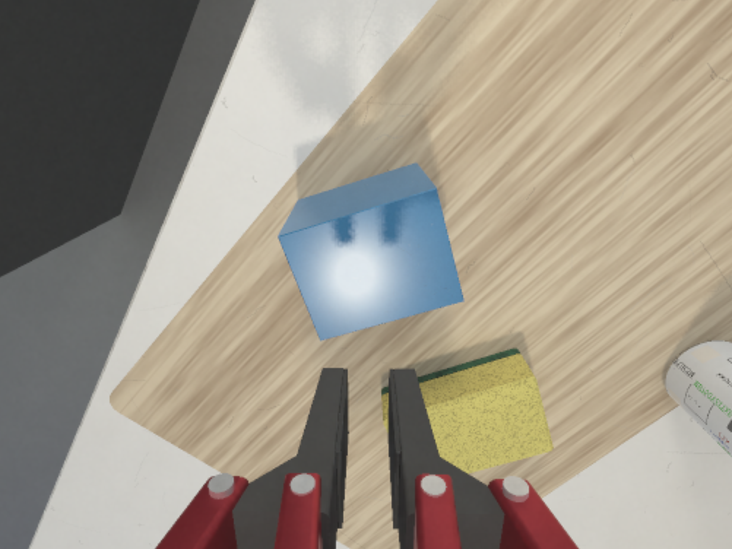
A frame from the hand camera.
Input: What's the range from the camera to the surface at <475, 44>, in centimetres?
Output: It's 21.8 centimetres away.
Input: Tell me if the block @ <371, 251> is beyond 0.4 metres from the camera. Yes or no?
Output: No
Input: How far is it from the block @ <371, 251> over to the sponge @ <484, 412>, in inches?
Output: Straight line: 5.6 inches.
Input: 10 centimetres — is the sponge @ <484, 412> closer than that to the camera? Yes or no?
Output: No
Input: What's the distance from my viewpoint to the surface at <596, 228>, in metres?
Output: Its depth is about 0.258 metres.
